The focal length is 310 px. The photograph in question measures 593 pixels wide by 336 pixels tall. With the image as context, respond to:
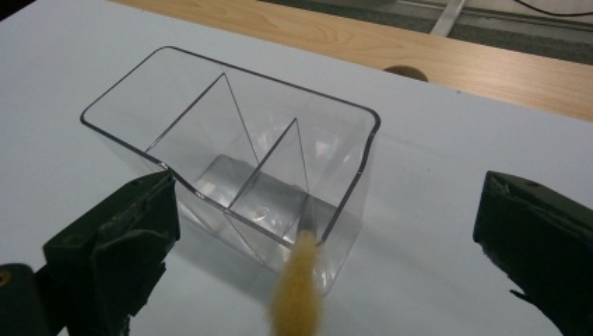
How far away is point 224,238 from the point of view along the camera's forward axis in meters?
0.204

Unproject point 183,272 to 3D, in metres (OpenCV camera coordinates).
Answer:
(-0.074, 0.069, 0.200)

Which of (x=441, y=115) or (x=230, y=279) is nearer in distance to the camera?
(x=230, y=279)

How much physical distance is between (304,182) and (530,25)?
1567 mm

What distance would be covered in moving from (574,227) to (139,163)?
0.494ft

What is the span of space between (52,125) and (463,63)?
412 mm

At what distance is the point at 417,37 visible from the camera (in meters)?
0.334

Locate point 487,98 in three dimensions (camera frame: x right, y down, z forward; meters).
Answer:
(0.157, -0.057, 0.248)

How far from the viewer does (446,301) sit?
0.172m

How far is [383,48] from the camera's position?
330mm

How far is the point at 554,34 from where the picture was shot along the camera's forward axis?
122.7 cm

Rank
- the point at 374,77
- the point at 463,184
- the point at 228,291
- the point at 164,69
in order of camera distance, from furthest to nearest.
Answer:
the point at 374,77 → the point at 463,184 → the point at 228,291 → the point at 164,69

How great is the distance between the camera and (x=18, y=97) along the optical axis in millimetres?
328

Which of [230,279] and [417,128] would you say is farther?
[417,128]

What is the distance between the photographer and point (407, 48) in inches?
12.79

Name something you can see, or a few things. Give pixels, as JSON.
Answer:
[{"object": "pale yellow tuft", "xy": [297, 287]}, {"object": "clear plastic organizer", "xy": [231, 126]}]

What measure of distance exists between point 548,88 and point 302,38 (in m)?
0.250

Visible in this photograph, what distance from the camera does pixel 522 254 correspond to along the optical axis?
0.239 feet
